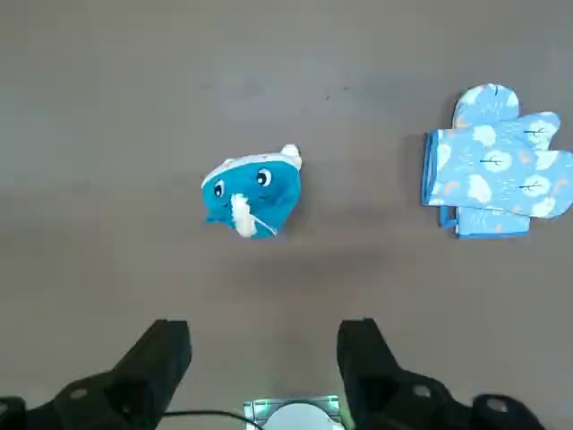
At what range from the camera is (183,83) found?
1.917ft

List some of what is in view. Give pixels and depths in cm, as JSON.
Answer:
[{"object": "oven mitt", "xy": [497, 161], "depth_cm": 56.8}, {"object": "small blue doll", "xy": [252, 193], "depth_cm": 43.7}, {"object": "table", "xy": [107, 107], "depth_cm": 59.4}]

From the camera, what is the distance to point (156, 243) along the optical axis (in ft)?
2.119

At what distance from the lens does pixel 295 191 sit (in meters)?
0.478

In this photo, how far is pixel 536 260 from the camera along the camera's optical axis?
0.645 metres

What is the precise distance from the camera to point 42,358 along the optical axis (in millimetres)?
702

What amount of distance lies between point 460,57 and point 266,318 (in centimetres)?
57.8

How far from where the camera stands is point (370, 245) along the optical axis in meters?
0.643

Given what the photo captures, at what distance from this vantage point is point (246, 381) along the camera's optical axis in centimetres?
70.9

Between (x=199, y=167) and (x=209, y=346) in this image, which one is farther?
(x=209, y=346)

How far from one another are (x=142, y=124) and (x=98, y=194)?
155 millimetres

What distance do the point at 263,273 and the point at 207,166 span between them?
22.4 centimetres

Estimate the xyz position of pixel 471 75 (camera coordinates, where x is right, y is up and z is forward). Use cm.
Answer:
(30.6, 24.1, 57.7)

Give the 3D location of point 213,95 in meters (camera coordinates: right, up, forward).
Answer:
(-0.129, 0.210, 0.588)

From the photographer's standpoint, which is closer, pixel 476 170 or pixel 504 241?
pixel 476 170

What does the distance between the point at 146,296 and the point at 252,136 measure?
368 millimetres

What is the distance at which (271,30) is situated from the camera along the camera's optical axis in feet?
1.855

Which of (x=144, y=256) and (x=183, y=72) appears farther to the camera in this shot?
(x=144, y=256)
